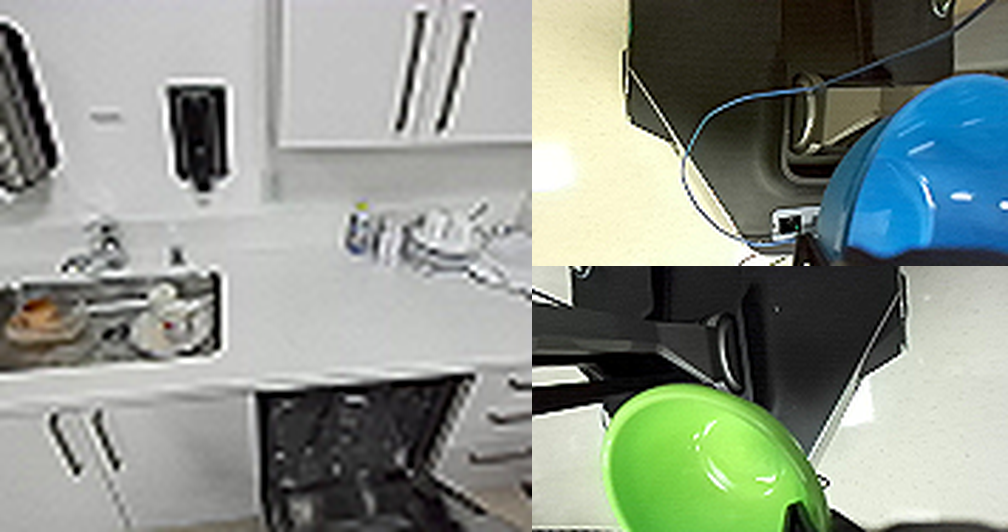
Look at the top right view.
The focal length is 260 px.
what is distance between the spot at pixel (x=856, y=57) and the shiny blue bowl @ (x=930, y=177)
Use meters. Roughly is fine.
around 0.38 meters

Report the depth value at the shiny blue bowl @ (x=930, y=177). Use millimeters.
around 183 millimeters

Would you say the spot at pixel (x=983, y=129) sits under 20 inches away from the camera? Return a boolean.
true

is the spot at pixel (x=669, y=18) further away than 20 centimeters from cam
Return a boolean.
true

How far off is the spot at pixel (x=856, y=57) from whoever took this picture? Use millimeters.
around 516 millimeters

